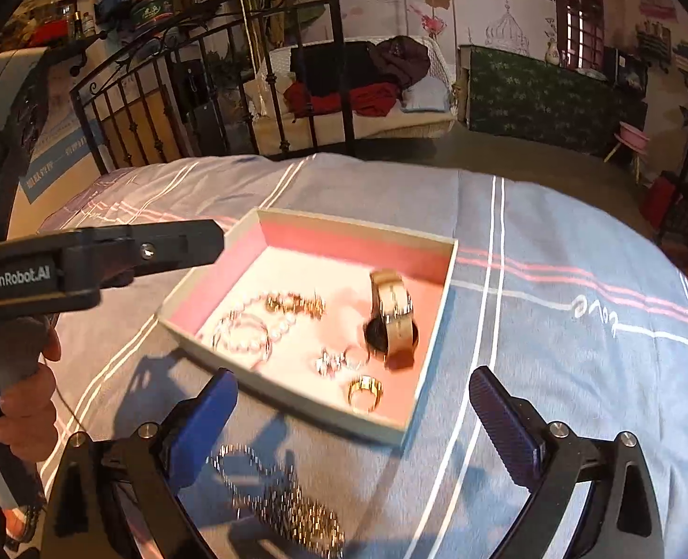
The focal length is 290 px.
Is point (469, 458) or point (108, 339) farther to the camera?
point (108, 339)

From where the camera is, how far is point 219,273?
0.828 feet

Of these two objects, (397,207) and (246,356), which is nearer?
(246,356)

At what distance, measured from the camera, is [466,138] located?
1862 mm

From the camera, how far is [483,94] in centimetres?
170.8

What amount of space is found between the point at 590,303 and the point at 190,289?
36.3 centimetres

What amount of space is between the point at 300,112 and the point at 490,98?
1.517 m

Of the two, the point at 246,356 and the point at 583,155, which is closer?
the point at 246,356

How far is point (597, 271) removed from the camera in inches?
8.65

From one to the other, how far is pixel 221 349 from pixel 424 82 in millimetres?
1631

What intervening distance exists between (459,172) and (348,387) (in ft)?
1.161

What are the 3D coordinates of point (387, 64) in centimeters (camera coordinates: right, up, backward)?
(22.3, 116.3, -123.7)

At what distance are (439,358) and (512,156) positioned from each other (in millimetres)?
2001

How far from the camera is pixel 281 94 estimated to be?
145.5 cm

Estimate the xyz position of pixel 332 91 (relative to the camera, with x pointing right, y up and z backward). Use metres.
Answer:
(-0.063, 0.975, -1.274)

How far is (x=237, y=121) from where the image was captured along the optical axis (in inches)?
76.50

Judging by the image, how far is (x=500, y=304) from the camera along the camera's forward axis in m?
0.221

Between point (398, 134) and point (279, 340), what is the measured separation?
1.343 meters

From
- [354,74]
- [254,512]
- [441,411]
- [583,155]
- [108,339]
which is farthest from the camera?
[583,155]

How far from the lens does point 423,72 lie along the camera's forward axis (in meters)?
1.300

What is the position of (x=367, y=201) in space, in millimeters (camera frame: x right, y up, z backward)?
(29, 98, -356)

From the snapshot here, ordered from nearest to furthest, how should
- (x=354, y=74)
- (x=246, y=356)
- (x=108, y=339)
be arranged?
(x=246, y=356) < (x=108, y=339) < (x=354, y=74)

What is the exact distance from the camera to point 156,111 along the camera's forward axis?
835 mm
